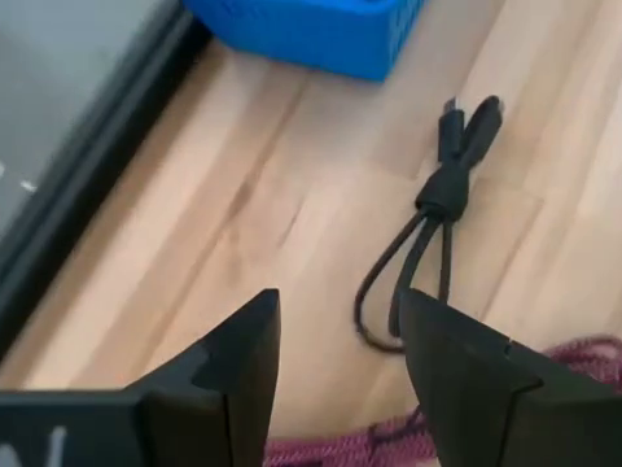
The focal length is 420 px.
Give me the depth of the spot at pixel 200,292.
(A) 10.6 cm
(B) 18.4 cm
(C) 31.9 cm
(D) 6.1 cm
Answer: B
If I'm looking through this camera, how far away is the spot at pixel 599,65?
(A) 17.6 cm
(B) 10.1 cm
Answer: A
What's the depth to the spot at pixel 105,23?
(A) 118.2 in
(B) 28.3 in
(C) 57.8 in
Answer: C
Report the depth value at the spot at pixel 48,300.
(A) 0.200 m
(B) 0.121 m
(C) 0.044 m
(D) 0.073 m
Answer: A
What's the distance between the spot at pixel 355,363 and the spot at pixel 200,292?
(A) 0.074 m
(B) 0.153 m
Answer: A
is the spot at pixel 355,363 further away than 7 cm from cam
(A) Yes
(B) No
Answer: A
